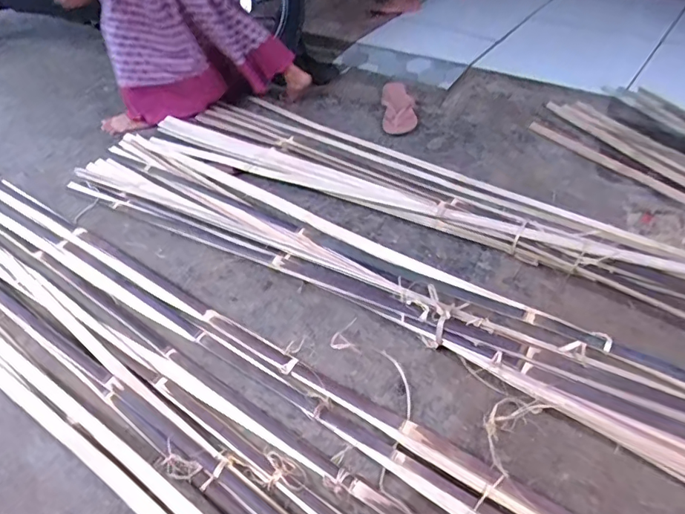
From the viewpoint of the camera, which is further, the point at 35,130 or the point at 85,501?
the point at 35,130

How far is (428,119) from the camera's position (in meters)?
1.35

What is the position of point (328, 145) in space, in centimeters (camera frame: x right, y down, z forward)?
(-3.5, -27.7, 124.2)

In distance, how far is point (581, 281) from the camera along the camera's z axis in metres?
0.88

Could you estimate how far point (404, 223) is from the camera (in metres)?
1.03

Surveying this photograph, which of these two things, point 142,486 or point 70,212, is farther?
point 70,212

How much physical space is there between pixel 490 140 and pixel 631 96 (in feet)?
1.27

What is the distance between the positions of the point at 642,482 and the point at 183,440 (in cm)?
60.7

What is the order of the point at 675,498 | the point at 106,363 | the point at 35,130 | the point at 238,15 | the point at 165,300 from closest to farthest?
the point at 675,498 → the point at 106,363 → the point at 165,300 → the point at 238,15 → the point at 35,130

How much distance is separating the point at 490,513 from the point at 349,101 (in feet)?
3.68

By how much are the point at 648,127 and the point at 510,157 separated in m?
0.32

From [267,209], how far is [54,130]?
30.85 inches

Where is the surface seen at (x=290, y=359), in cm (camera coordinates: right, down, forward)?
(-8.2, 16.0, 78.6)

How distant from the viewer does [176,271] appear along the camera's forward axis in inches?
38.32

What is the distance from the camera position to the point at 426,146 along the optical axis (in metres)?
1.25

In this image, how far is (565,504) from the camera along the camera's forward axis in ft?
2.04

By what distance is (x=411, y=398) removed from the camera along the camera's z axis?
74.3 cm

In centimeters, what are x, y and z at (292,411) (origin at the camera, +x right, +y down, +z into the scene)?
(-7.4, 22.7, 73.9)

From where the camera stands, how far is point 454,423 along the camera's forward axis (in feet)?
2.35

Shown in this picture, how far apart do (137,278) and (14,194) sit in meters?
0.50

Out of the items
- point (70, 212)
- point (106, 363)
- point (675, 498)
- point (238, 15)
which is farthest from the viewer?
point (238, 15)

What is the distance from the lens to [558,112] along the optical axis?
1322 mm

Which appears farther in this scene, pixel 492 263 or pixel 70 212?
pixel 70 212
